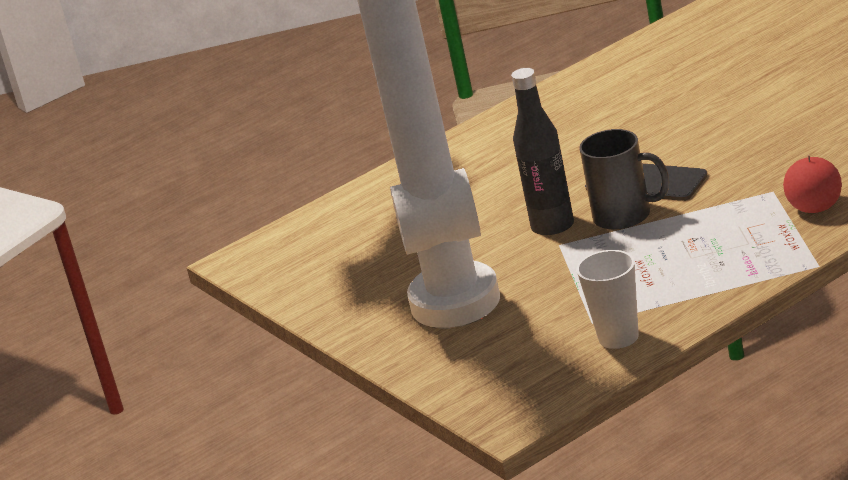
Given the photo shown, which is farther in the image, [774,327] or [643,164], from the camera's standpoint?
[774,327]

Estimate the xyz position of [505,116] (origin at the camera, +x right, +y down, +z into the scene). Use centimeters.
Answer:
(12.1, -18.4, 349.2)

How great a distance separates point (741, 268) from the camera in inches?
118.03

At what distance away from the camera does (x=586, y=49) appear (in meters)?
5.578

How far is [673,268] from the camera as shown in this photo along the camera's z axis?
9.942 ft

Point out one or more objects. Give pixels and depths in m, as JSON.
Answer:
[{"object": "cup", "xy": [611, 296], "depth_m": 2.848}]

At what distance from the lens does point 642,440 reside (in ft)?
13.702

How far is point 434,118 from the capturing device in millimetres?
2921

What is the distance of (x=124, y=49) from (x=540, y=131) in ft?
10.048

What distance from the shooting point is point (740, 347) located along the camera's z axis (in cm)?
432.3

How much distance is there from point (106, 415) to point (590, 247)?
1.737m

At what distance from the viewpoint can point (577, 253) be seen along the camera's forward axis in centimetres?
311.0

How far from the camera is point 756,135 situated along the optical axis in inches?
129.57

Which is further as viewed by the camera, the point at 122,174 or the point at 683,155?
the point at 122,174

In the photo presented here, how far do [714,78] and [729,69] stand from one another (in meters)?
0.032

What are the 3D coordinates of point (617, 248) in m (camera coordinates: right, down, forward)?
(0.255, 0.011, 3.101)

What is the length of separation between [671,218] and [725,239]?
0.101 m

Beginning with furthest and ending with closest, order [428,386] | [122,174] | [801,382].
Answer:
[122,174], [801,382], [428,386]
